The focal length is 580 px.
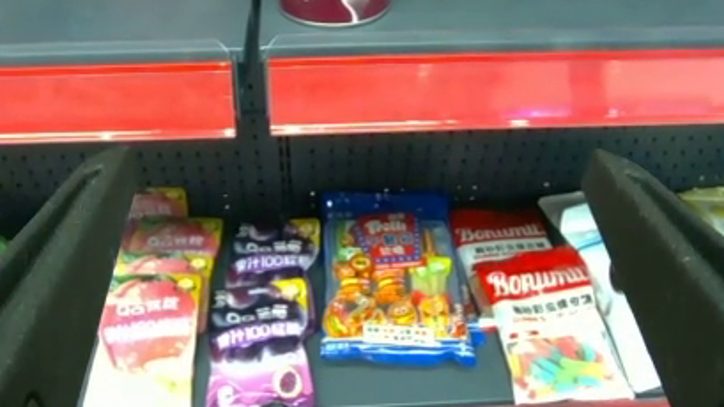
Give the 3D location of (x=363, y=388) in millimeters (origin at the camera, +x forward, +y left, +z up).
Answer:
(595, -2, -193)

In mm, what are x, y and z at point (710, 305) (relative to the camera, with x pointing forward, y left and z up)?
(87, -51, -15)

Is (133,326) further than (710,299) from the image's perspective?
Yes

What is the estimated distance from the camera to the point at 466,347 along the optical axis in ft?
2.002

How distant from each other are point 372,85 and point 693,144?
0.658 metres

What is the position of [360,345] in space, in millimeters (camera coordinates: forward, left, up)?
(599, 1, -150)

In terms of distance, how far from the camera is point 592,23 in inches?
12.69

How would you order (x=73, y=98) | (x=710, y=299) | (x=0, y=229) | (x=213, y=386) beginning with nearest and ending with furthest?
(x=710, y=299), (x=73, y=98), (x=213, y=386), (x=0, y=229)

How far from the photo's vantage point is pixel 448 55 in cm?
29.4

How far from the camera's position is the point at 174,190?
73.4 cm

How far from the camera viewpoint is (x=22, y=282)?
81mm

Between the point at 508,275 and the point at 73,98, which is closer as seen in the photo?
the point at 73,98

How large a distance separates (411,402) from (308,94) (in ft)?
1.317

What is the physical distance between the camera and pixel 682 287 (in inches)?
3.71

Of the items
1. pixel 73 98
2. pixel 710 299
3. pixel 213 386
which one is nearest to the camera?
pixel 710 299

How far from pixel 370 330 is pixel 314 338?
0.067 metres

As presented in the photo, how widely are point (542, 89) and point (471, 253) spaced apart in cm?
42.3

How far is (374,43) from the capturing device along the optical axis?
29.6 centimetres

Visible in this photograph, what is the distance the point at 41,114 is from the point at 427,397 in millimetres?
460

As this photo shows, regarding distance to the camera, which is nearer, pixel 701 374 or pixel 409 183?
pixel 701 374

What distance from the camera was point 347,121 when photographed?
11.83 inches

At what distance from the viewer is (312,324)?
2.094 ft

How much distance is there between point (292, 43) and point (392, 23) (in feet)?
0.191
